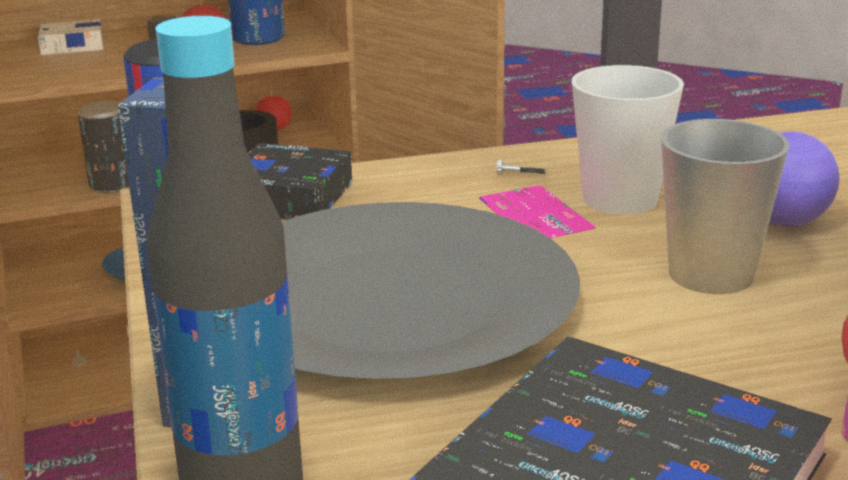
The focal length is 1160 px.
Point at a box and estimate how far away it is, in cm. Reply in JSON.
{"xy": [302, 177], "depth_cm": 85.3}
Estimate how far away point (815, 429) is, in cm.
56.8
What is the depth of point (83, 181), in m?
1.74
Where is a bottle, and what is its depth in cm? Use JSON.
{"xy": [219, 275], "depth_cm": 48.9}
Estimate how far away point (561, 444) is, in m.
0.56
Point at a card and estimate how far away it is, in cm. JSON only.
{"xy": [538, 211], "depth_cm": 85.6}
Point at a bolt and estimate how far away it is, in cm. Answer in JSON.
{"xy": [517, 169], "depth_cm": 91.5}
